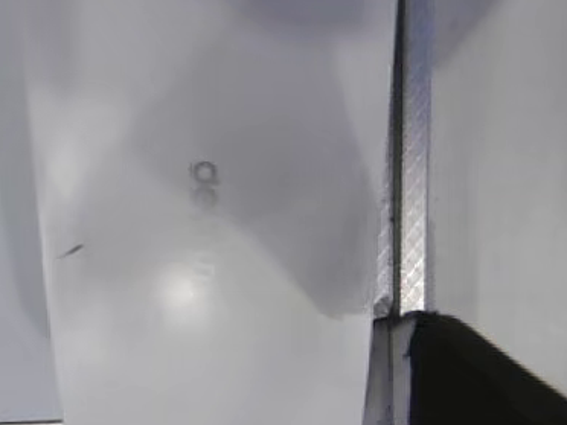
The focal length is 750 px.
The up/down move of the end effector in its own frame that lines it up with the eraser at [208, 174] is 2cm up.
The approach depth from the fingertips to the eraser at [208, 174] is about 3cm.
